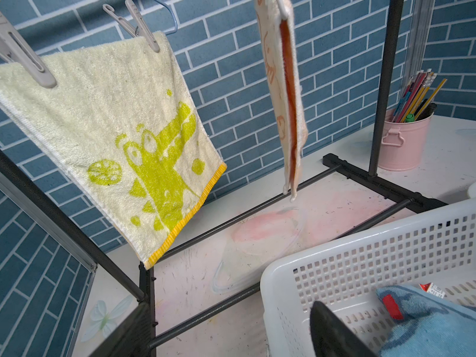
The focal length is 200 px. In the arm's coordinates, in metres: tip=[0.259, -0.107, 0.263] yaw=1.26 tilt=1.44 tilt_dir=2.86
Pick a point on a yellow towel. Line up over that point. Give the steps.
Yellow towel: at (104, 124)
Going straight down, the gripper lands: below the picture
Offset right in the picture ≈ -0.126 m
Offset up in the picture ≈ 0.174 m
Picture right, in the arm's axes = (cos(yaw), sin(yaw)) = (cos(1.26), sin(1.26)) = (0.306, 0.952)
Picture up, in the arm's axes = (-sin(yaw), cos(yaw)) = (-0.952, 0.306)
Move = offset right × picture right + offset up × picture up = -0.126 × (0.306, 0.952) + 0.174 × (-0.952, 0.306) = (-0.204, -0.067) m
Target = tip + move = (0.259, -0.107) + (-0.204, -0.067) = (0.055, -0.174) m
Length of the move = √((-0.204)² + (-0.067)²) = 0.215 m
Lined up before moving (within 0.02 m)? 0.215 ≥ 0.02, so no
